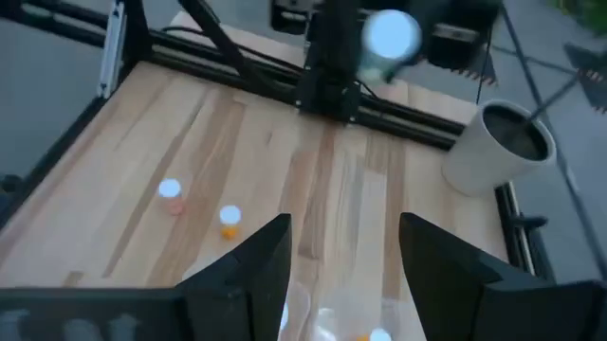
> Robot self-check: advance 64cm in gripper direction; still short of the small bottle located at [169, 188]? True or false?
False.
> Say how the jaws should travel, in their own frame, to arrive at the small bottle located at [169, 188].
182mm to the left; 99mm down; 256mm forward.
